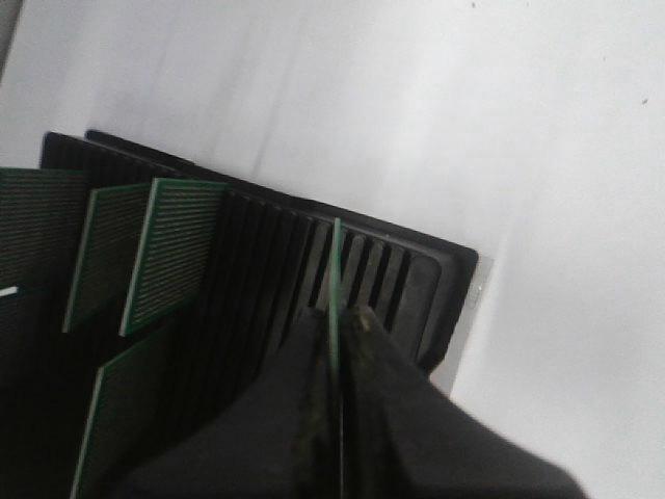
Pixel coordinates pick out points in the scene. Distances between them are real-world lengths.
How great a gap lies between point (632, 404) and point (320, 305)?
13.5cm

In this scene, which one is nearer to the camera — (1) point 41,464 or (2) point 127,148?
(1) point 41,464

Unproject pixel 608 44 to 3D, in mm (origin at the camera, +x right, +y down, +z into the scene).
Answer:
(123, -82, 231)

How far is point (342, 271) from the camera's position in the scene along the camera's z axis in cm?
23.1

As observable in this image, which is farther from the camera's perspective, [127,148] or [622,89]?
[127,148]

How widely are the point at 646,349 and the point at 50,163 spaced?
1.058ft

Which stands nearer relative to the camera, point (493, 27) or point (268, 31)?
point (493, 27)

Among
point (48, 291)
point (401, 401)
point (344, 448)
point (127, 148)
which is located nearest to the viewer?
point (401, 401)

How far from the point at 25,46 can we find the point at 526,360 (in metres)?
0.40

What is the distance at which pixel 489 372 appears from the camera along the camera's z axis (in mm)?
234

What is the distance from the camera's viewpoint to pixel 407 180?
26.0 cm

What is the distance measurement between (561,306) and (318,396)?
180 mm

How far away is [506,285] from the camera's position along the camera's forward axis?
0.24 metres

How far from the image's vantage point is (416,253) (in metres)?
0.22

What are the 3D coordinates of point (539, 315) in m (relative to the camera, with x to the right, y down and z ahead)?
(0.092, 0.039, 0.229)

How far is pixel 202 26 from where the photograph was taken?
0.32 m

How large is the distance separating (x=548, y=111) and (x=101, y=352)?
263mm

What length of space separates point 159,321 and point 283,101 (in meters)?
0.14

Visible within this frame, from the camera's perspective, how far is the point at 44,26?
1.228 ft

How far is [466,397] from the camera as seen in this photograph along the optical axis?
237mm

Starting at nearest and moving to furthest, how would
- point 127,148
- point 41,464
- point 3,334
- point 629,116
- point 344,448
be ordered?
1. point 344,448
2. point 629,116
3. point 41,464
4. point 3,334
5. point 127,148

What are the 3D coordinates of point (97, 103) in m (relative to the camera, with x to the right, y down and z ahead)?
(-0.159, -0.084, 0.348)

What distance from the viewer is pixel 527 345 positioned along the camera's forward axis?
22.9 centimetres
